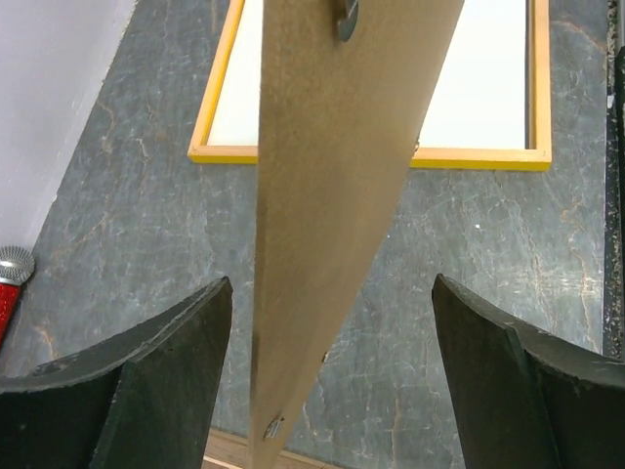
The image puts the surface at (10, 50) at a depth of 0.568 m.
In camera coordinates, the surface at (539, 425) has a depth of 0.071 m.
When the surface at (196, 373) and the surface at (181, 25) are compared by distance to the camera, the closer is the surface at (196, 373).
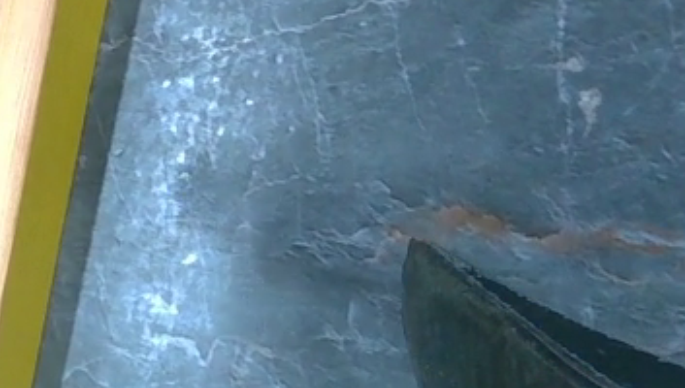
The image puts the surface at (262, 12) at a depth of 0.169 m.
In camera coordinates, the surface at (567, 191) has a depth of 0.160 m.
When the surface at (583, 14) and the surface at (208, 179) are compared by distance to the camera, the closer is the surface at (583, 14).
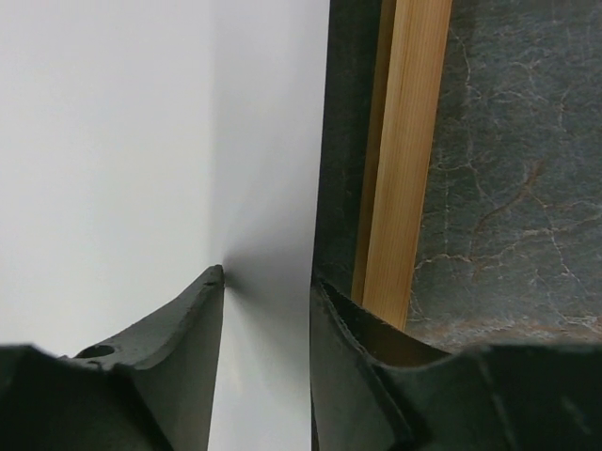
The image puts the surface at (261, 412) at a depth of 0.175 m.
In camera coordinates, the surface at (595, 104) has a depth of 0.132 m.
When the surface at (31, 316) and the surface at (410, 183) are compared by distance to the camera, the closer is the surface at (410, 183).
